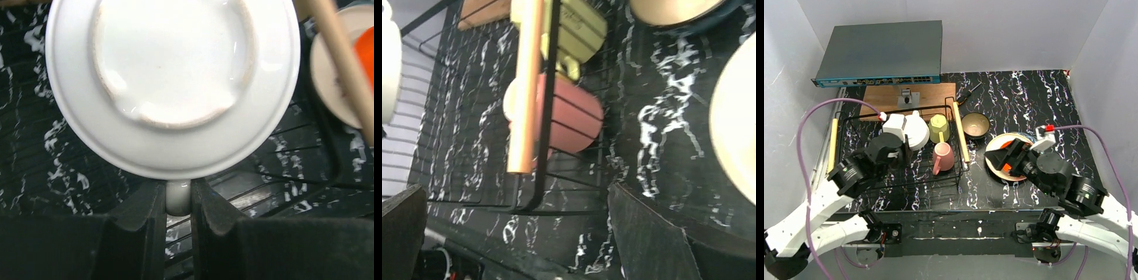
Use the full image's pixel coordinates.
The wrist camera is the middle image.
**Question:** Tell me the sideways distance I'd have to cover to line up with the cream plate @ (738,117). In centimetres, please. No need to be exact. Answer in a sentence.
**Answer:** The arm's lateral step to align the jaws with the cream plate @ (738,117) is 20 centimetres to the right.

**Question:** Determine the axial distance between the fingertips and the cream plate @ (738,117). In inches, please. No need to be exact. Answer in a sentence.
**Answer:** The along-axis distance from the fingertips to the cream plate @ (738,117) works out to 5 inches.

